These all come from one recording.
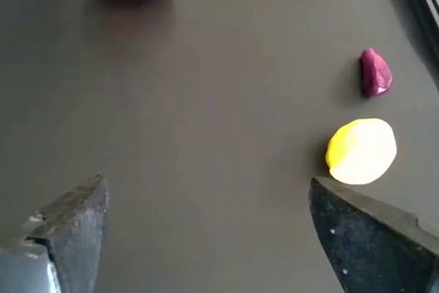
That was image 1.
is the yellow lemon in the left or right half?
right
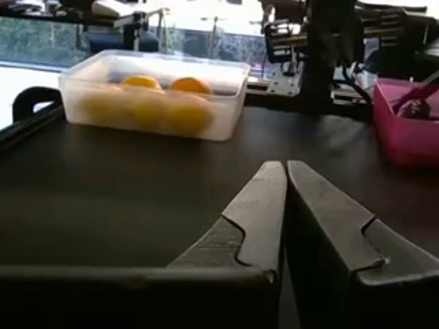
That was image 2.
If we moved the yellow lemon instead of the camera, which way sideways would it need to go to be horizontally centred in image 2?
right
